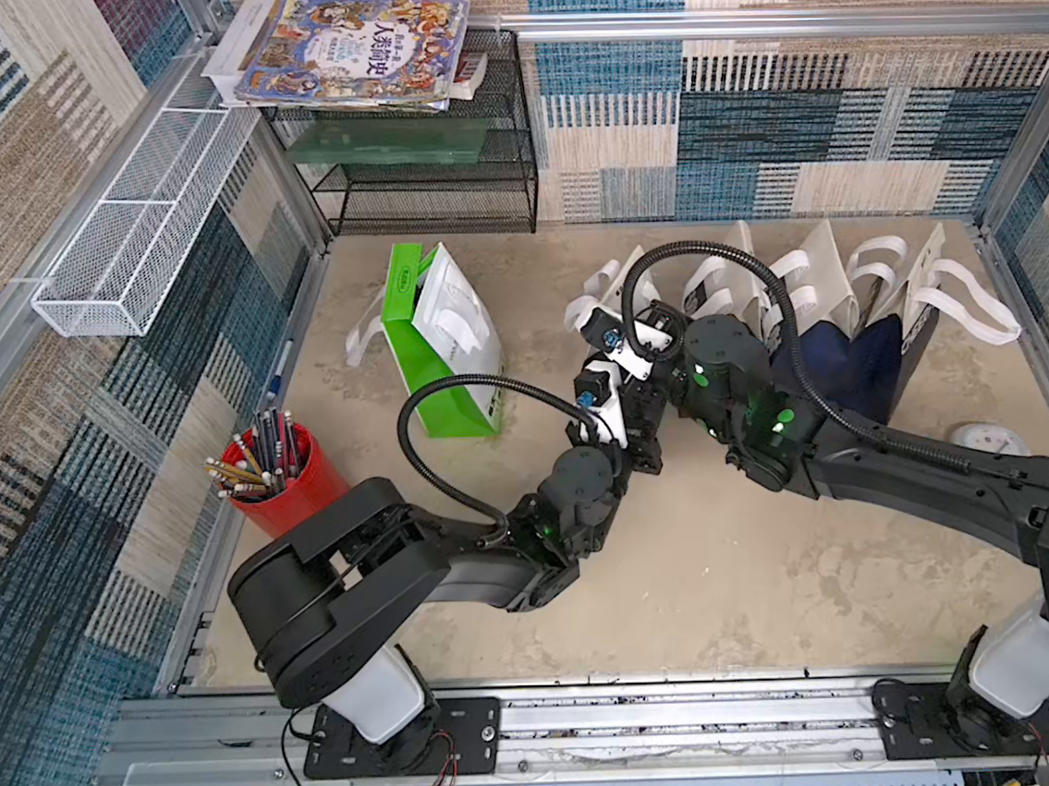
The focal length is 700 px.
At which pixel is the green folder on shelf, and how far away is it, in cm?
(360, 140), 100.0 cm
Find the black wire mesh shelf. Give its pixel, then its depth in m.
(471, 163), 0.963 m
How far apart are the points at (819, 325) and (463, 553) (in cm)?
48.9
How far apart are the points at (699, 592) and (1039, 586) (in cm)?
45.8
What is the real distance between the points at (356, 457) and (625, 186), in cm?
60.8
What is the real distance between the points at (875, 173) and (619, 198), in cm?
44.3
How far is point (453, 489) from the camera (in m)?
0.693
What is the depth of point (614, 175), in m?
1.196
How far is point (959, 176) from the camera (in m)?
1.215
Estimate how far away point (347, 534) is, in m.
0.487
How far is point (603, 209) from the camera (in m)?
1.251
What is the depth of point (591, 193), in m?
1.221
